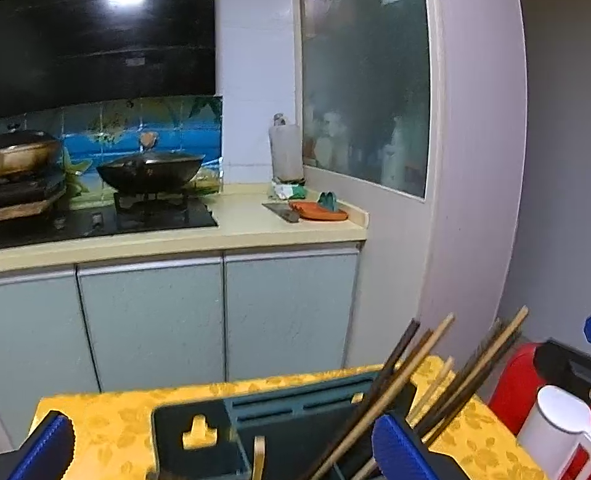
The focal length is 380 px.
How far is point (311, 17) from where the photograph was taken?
1.242 m

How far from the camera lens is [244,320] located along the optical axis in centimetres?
98.9

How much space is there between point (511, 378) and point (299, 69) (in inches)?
49.38

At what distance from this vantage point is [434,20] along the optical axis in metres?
0.670

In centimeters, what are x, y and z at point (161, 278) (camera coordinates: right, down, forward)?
(-32.3, 9.0, 87.5)

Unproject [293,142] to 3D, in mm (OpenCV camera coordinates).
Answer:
(3, -356, 1364)

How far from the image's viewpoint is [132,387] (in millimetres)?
924

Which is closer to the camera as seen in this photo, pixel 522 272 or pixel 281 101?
pixel 281 101

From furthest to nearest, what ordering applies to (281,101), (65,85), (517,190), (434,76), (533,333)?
(533,333) → (281,101) → (65,85) → (517,190) → (434,76)

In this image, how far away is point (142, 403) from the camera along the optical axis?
0.448 metres

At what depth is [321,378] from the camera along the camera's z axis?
54.4 centimetres

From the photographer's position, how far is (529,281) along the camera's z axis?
1.923m

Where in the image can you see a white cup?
[559,432]

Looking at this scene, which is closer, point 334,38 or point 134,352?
point 134,352

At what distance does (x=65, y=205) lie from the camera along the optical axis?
1.198 metres

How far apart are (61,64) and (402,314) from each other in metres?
1.261

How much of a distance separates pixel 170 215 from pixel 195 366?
17.06 inches

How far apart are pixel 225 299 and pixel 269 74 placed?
0.913 meters
